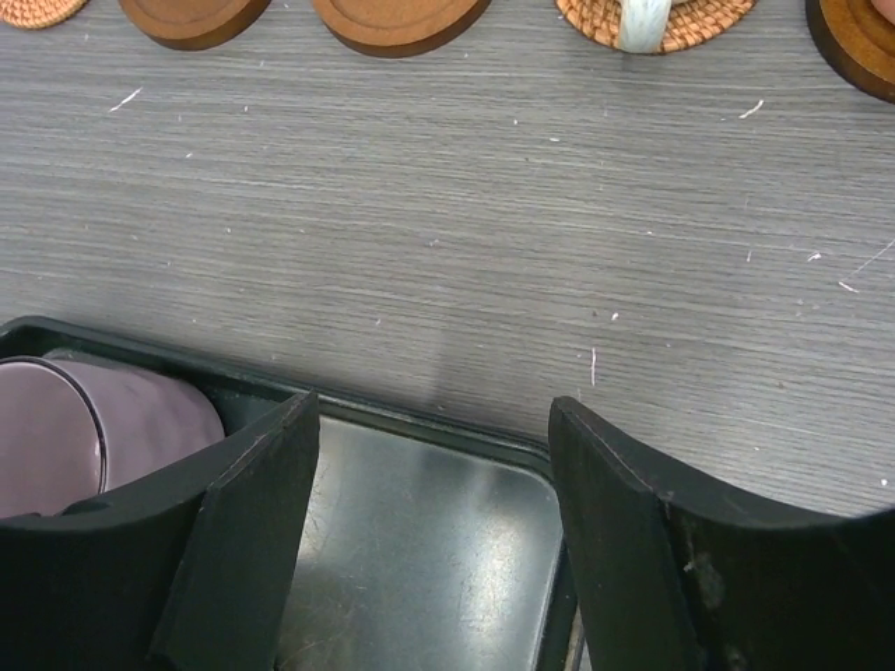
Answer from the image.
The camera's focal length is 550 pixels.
Please estimate the fingertips' distance from the brown coaster at <681, 34>.
(A) 18.4 in (B) 8.7 in
(B)
How much more forward travel do the fingers need to be level with the white cup at <635, 42>?
(A) 15.5 in (B) 5.3 in (C) 3.1 in (D) 9.1 in
(B)
teleop check: sideways distance from claw to the white cup at <635, 42>?
(A) left by 3.0 in (B) right by 3.0 in
(B)
How far should you strafe to line up with the purple cup at <129, 411>?
(A) right by 5.3 in (B) left by 5.3 in
(B)
